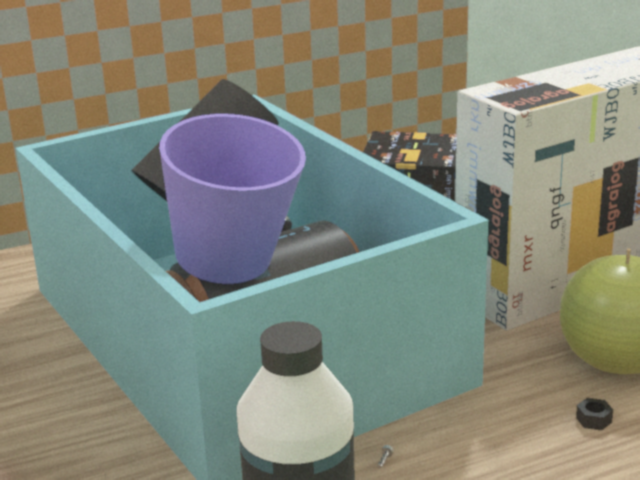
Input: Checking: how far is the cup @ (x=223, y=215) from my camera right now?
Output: 65.0 cm
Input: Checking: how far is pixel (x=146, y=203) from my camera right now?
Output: 87.9 cm
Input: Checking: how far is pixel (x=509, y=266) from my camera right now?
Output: 76.3 cm
